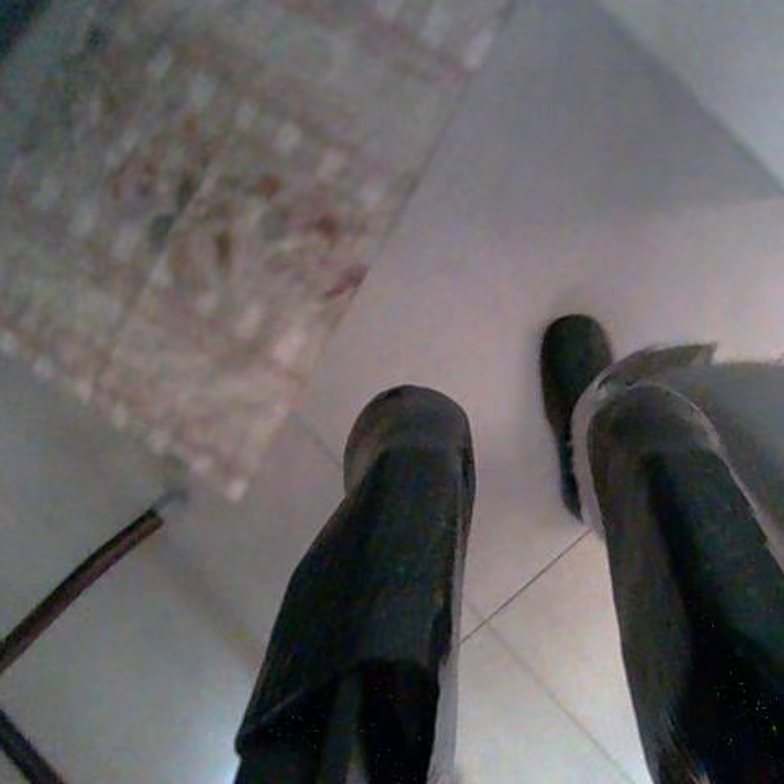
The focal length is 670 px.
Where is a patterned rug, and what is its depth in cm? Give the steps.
Position in the image: (214, 175)
Opposite edges: (52, 73), (375, 252)
Apparent size = sqrt((375 - 52)^2 + (252 - 73)^2) = 369 px
True size ≈ 37.6 cm
Distance = focal length * true size / apparent size = 670 * 37.6 / 369 = 68.3 cm
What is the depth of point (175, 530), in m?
0.67
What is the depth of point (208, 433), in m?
0.67
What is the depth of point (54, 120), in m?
0.66
